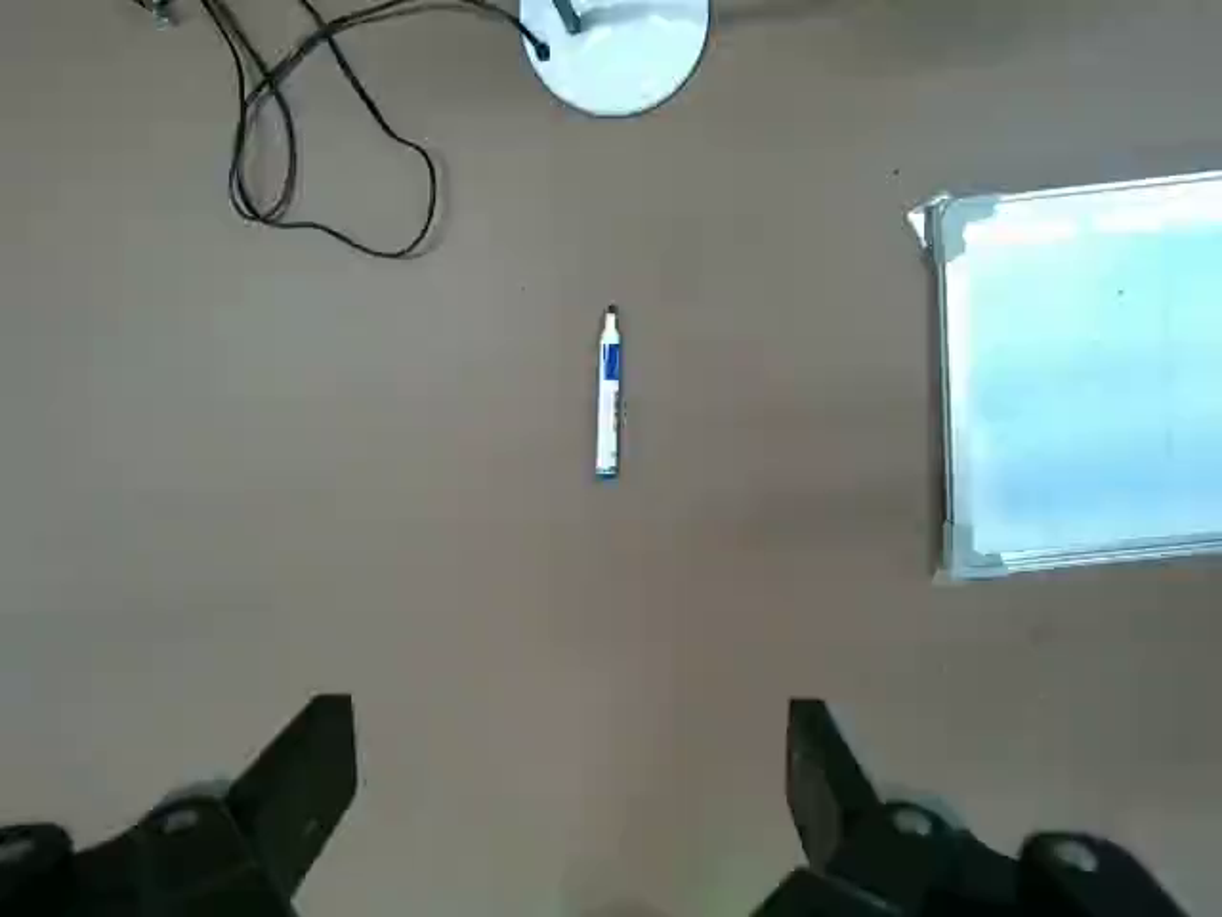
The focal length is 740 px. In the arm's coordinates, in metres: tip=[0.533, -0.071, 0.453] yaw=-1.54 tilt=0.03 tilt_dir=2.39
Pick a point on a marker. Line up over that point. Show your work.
Marker: pixel (610, 394)
Spot straight below the gripper: (625, 449)
Gap right in the image ≈ -0.013 m
Gap up in the image ≈ 0.044 m
Image right, in the arm's axes = (cos(yaw), sin(yaw)) = (cos(-1.54), sin(-1.54)) = (0.031, -1.000)
Image up, in the arm's axes = (-sin(yaw), cos(yaw)) = (1.000, 0.031)
Move = gap right × image right + gap up × image up = -0.013 × (0.031, -1.000) + 0.044 × (1.000, 0.031) = (0.044, 0.014) m
New position = tip + move = (0.533, -0.071) + (0.044, 0.014) = (0.577, -0.057) m
Length of the move = √(0.044² + 0.014²) = 0.046 m
Lined up before the move (within 0.02 m)? 0.046 ≥ 0.02, so no
